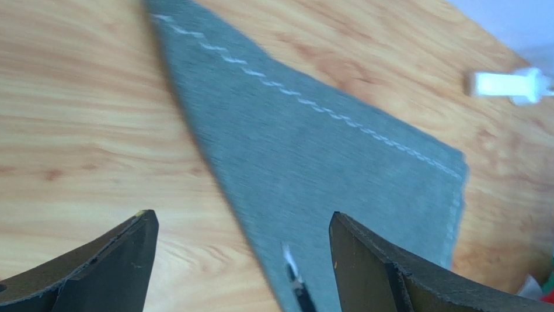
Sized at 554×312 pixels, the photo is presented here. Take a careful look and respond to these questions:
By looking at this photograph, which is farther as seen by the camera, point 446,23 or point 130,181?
point 446,23

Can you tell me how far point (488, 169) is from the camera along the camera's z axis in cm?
59.7

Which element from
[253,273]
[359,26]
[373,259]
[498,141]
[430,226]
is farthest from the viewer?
[498,141]

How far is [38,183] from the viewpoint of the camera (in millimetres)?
209

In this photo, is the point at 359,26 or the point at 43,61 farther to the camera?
the point at 359,26

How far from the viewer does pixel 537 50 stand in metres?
0.637

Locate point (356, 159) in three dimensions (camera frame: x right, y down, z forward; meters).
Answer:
(0.080, 0.004, 0.393)

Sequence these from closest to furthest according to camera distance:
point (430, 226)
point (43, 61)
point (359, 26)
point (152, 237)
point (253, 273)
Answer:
point (152, 237) → point (43, 61) → point (253, 273) → point (359, 26) → point (430, 226)

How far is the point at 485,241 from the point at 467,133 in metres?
0.176

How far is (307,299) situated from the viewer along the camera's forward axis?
1.151ft

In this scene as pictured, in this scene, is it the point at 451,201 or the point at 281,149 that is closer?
the point at 281,149

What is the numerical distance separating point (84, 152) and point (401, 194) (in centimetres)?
34.5

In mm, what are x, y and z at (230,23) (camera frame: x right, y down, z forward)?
(-36, -102, 296)

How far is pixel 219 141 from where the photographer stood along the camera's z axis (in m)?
0.282

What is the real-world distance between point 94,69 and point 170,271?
0.478 ft

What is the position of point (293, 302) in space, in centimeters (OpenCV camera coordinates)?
(1.4, 13.3, 33.9)

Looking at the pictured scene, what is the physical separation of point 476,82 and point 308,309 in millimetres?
371

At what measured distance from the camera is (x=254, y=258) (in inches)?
12.34

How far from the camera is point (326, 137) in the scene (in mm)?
362

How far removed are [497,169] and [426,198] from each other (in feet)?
0.697

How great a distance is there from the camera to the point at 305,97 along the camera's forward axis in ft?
1.117

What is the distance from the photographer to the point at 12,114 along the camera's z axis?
0.201 m

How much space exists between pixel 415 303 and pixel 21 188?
0.216m
